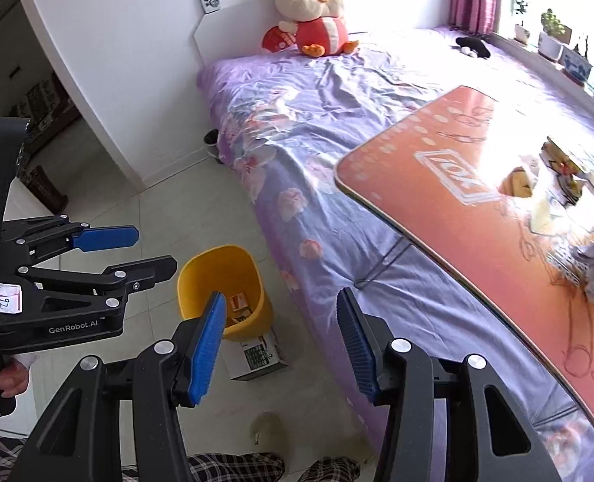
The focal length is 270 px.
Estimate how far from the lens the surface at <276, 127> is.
69.8 cm
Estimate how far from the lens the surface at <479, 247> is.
18.6 cm
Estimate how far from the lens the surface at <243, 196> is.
125.6 cm
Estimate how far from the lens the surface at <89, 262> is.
118.6 cm
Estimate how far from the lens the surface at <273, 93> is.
78.2 cm
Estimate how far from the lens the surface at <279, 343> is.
86.8 cm
